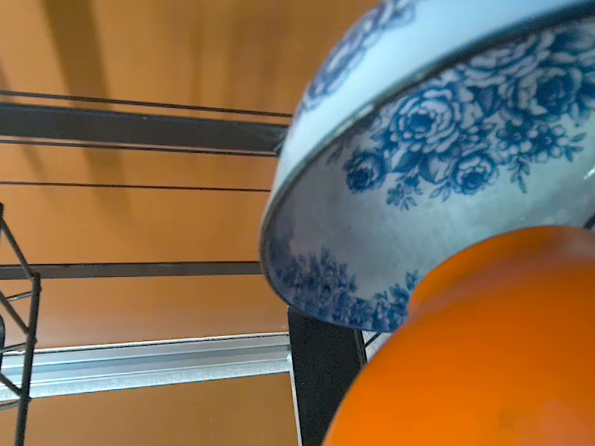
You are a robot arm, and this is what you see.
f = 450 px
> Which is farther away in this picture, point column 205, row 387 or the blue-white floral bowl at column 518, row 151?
Point column 205, row 387.
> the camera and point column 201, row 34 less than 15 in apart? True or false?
True
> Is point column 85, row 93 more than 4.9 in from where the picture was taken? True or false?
True
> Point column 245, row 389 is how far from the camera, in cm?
I'd estimate 60.5 cm.
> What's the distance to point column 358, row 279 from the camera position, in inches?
About 5.7 in from the camera.
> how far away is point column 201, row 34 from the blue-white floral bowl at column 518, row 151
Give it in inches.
approx 5.9 in
